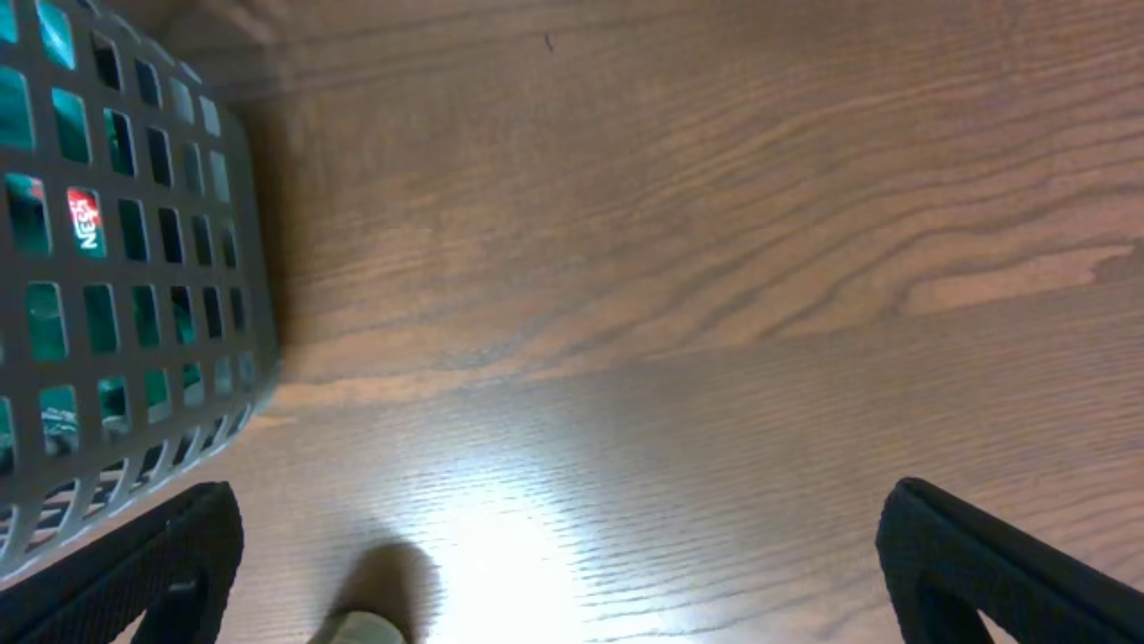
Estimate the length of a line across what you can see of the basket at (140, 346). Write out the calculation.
Actual size ≈ 20.3 cm
Edge pixels: (139, 34), (139, 498)
Size in pixels = 498 - 34 = 464 px
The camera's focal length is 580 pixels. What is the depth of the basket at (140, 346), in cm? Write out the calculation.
Depth = focal length * actual size / size in pixels = 580 * 20.3 / 464 = 25.4 cm
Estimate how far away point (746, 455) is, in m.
0.34
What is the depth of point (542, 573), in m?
0.35
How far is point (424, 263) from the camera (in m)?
0.35
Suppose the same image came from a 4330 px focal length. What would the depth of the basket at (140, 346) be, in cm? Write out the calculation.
Depth = focal length * actual size / size in pixels = 4330 * 20.3 / 464 = 189.4 cm
